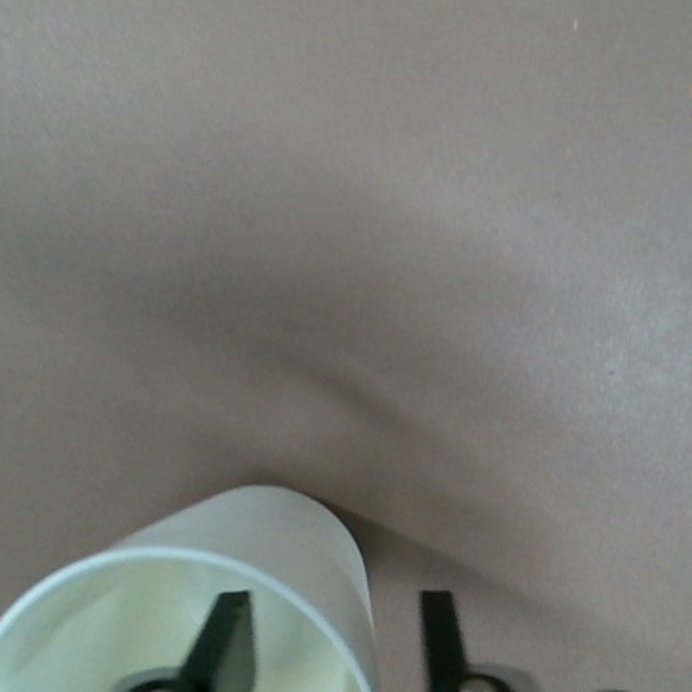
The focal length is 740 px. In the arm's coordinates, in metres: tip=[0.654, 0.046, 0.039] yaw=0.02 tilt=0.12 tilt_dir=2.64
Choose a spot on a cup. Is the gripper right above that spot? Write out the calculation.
Cup: at (121, 614)
Spot straight below the gripper: (355, 573)
Error right in the picture ~ -0.051 m
Error up in the picture ~ 0.000 m
Picture right, in the arm's axes = (cos(yaw), sin(yaw)) = (cos(0.02), sin(0.02)) = (1.000, 0.020)
Picture up, in the arm's axes = (-sin(yaw), cos(yaw)) = (-0.020, 1.000)
Move = error right * picture right + error up * picture up = -0.051 * (1.000, 0.020) + 0.000 * (-0.020, 1.000) = (-0.051, -0.001) m
Target = tip + move = (0.654, 0.046) + (-0.051, -0.001) = (0.603, 0.045) m
Length of the move = sqrt((-0.051)**2 + (-0.001)**2) = 0.051 m
Lined up (within 0.02 m)? 0.051 >= 0.02, so no
